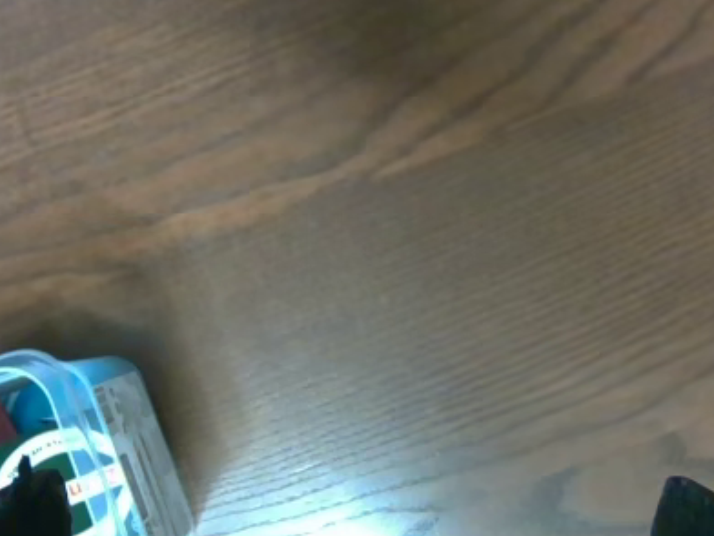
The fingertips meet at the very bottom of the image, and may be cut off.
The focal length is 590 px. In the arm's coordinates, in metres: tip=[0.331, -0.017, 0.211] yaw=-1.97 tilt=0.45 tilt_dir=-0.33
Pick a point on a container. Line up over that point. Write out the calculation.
Container: at (84, 396)
Spot straight below the gripper: (376, 377)
Offset right in the picture ~ -0.123 m
Offset up in the picture ~ -0.003 m
Picture right, in the arm's axes = (cos(yaw), sin(yaw)) = (cos(-1.97), sin(-1.97)) = (-0.389, -0.921)
Picture up, in the arm's axes = (-sin(yaw), cos(yaw)) = (0.921, -0.389)
Move = offset right * picture right + offset up * picture up = -0.123 * (-0.389, -0.921) + (-0.003) * (0.921, -0.389) = (0.045, 0.114) m
New position = tip + move = (0.331, -0.017) + (0.045, 0.114) = (0.376, 0.097) m
Length of the move = sqrt(0.045**2 + 0.114**2) = 0.123 m
Lined up before the move (within 0.02 m)? 0.123 >= 0.02, so no
